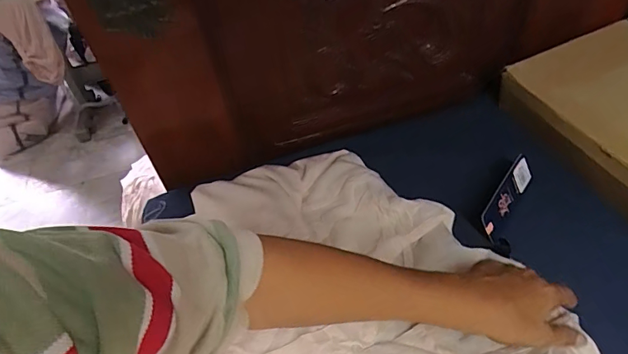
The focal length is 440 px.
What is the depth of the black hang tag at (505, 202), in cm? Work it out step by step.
Opposite edges: (527, 161), (486, 233)
Physical size ≈ 10.0 cm
Size in the image = √((527 − 486)² + (233 − 161)²) = 83 px
Depth = focal length × physical size ÷ size in the image = 440 × 10.0 ÷ 83 = 53.0 cm
